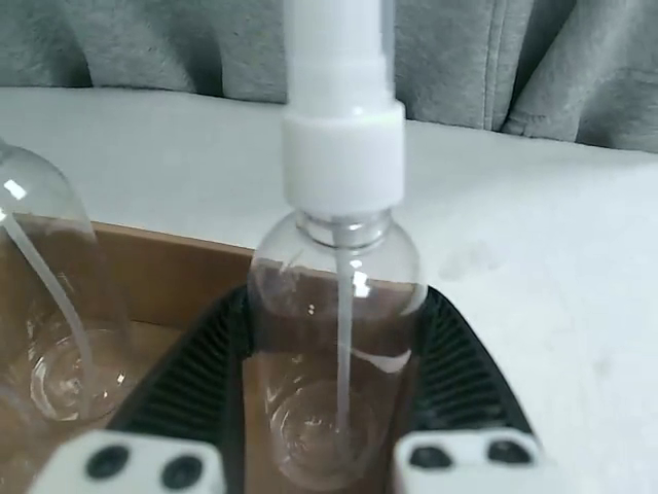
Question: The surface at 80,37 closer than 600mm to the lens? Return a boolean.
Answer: True

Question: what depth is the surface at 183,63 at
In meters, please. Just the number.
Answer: 0.299

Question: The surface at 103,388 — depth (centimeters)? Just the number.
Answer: 17.1

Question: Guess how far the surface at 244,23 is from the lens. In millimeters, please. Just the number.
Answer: 275

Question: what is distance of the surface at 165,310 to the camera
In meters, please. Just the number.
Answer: 0.180

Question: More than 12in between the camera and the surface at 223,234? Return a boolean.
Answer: False

